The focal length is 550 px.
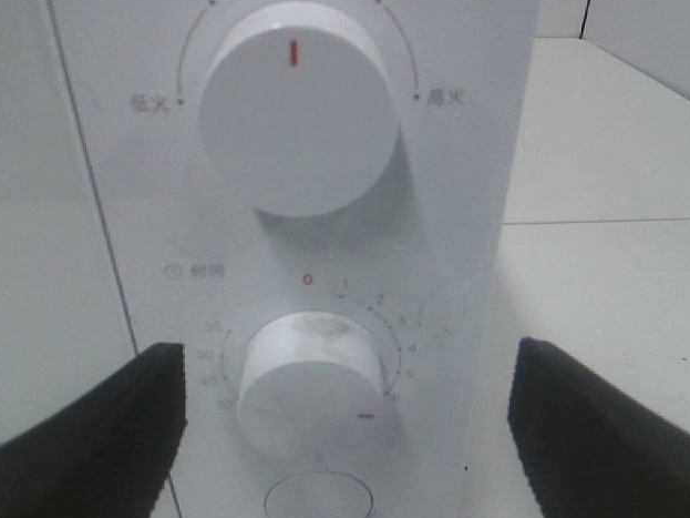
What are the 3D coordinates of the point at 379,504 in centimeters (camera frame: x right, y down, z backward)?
(1.2, 8.2, -19.0)

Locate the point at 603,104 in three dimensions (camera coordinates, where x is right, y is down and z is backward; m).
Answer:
(0.313, -0.187, -0.667)

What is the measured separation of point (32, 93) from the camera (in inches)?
4.46

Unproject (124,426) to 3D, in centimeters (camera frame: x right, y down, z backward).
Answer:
(-3.5, 2.7, -9.1)

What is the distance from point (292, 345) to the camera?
0.137 meters

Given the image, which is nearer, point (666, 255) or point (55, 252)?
point (55, 252)

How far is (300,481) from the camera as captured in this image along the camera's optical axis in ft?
0.597

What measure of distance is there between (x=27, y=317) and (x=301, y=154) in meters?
0.091

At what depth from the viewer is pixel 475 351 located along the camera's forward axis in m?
0.156

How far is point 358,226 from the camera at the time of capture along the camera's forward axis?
5.19 inches

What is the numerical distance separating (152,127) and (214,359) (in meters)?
0.066

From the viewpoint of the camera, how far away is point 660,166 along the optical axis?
0.518m

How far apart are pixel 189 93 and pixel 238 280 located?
0.047 metres

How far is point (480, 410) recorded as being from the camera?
28.1 centimetres

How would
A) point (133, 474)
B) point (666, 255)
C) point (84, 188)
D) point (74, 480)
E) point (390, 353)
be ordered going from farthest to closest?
1. point (666, 255)
2. point (390, 353)
3. point (84, 188)
4. point (133, 474)
5. point (74, 480)

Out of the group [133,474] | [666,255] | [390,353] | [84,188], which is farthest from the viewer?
[666,255]

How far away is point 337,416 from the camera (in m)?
0.143

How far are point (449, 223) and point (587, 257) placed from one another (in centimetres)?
30.2

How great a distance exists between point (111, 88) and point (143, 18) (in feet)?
0.053

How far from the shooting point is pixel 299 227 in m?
0.131

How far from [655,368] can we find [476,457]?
0.400 feet

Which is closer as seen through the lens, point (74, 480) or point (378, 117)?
point (74, 480)

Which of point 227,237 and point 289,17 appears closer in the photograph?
point 289,17
